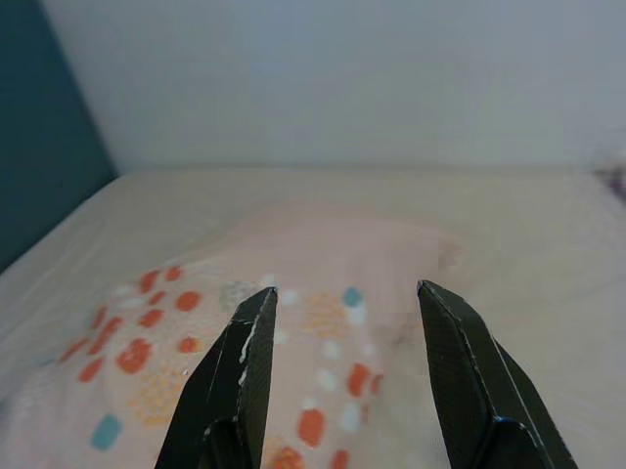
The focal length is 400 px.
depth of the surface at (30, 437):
14 in.
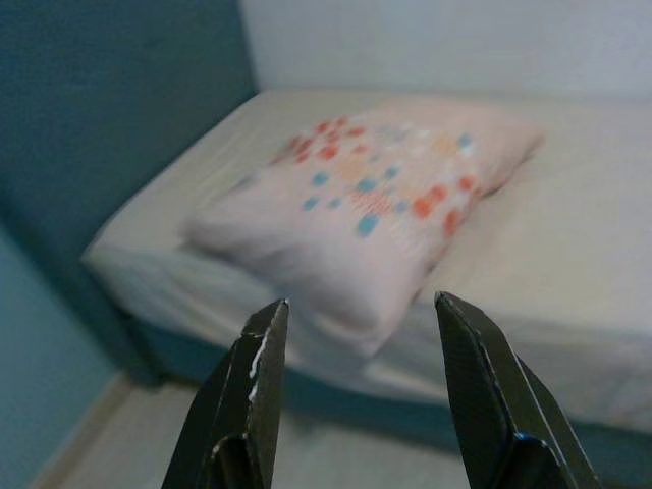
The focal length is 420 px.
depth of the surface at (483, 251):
26 in.
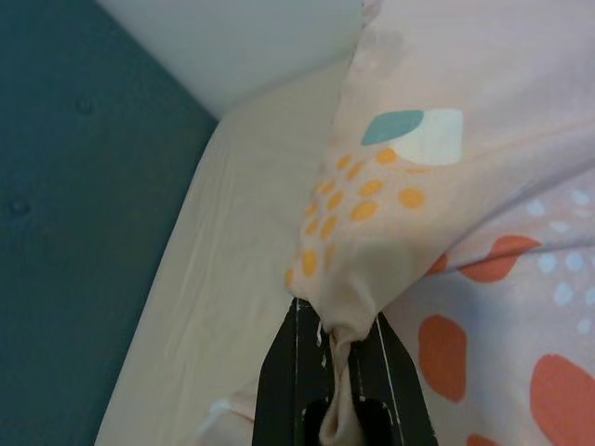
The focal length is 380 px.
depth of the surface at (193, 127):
34 in.
